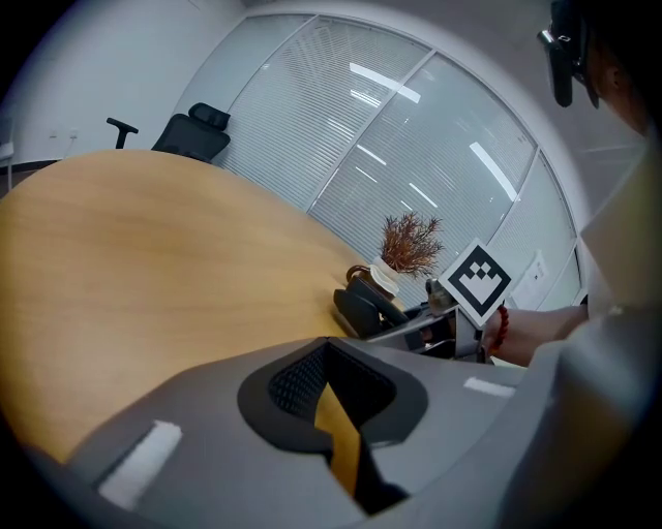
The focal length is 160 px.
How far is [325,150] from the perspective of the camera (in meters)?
0.847

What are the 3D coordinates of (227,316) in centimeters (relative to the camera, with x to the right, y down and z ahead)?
(-9.8, 5.3, 13.0)

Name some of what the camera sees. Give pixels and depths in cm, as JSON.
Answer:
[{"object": "telephone", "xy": [361, 308], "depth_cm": 19.5}]

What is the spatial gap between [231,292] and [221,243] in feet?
0.320

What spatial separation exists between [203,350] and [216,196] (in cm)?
37.0

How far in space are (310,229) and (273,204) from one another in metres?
0.182

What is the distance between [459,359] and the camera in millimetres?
112

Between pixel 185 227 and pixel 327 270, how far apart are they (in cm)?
28.9

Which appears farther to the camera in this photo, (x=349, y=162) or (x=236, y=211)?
(x=349, y=162)

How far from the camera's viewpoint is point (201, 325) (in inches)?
4.17

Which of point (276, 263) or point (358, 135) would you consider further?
point (358, 135)

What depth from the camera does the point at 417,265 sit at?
0.469 m

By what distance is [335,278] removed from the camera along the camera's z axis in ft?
1.192

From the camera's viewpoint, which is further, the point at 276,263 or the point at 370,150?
the point at 370,150

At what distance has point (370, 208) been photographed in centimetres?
89.1

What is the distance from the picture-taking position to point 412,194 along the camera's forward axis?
825 millimetres

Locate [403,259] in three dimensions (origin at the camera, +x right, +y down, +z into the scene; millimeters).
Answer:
(236, -7, 463)

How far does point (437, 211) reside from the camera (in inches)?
32.21
